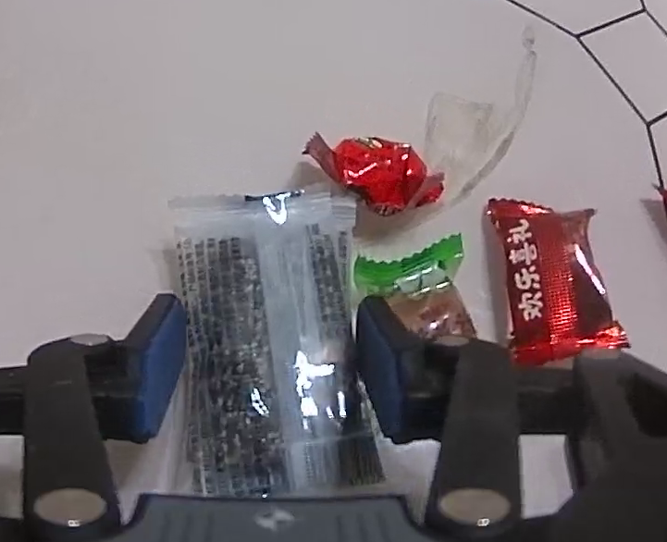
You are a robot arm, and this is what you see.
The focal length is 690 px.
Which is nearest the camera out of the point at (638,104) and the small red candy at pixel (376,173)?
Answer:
small red candy at pixel (376,173)
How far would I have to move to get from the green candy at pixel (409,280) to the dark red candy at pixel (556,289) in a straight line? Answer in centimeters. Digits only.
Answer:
4.3
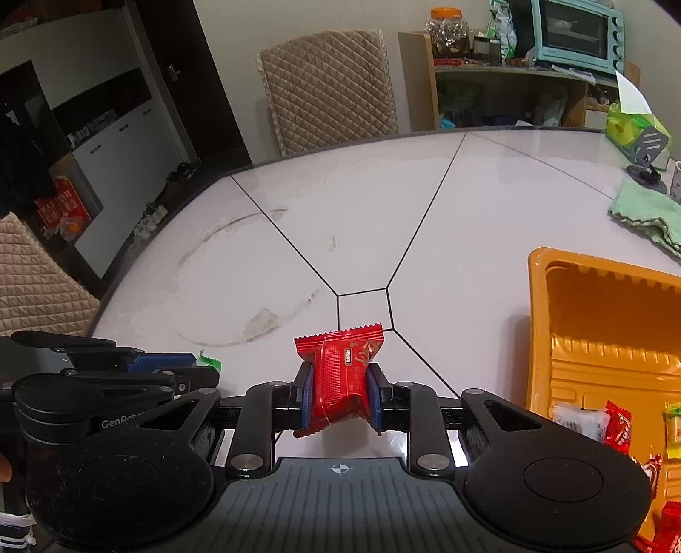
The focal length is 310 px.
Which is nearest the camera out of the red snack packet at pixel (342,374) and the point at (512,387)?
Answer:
red snack packet at pixel (342,374)
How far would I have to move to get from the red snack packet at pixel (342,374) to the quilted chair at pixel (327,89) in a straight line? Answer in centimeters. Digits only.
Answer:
107.5
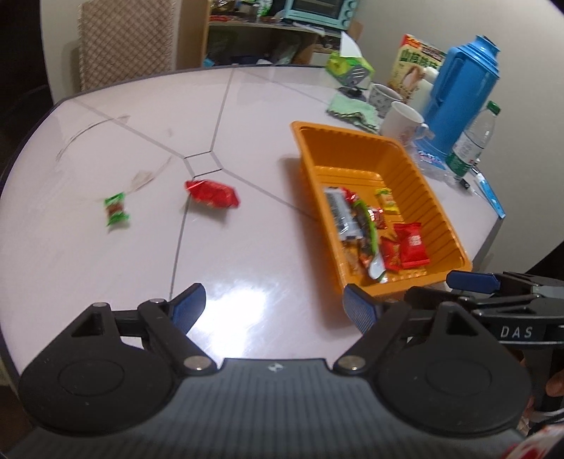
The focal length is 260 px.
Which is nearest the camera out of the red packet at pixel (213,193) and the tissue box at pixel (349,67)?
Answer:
red packet
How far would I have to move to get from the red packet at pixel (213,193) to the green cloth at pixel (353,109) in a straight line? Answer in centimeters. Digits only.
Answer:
42.5
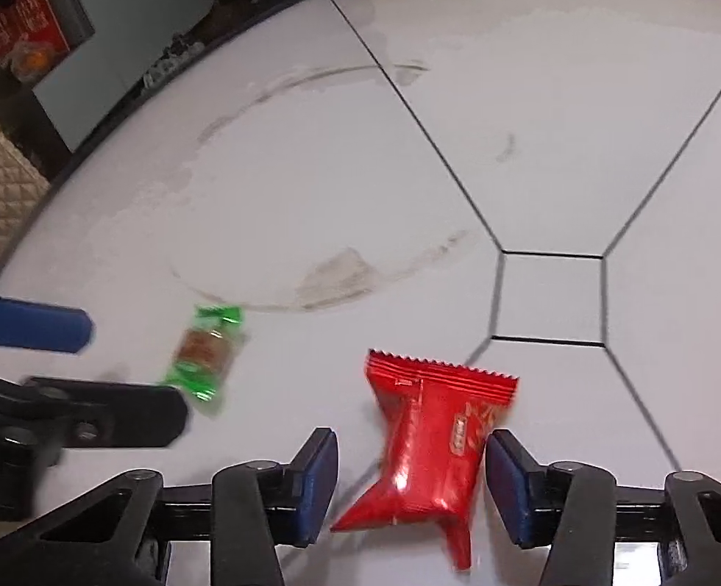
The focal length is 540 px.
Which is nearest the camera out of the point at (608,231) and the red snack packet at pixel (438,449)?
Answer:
red snack packet at pixel (438,449)
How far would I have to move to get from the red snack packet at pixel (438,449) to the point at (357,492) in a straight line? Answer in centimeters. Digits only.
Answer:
5.9
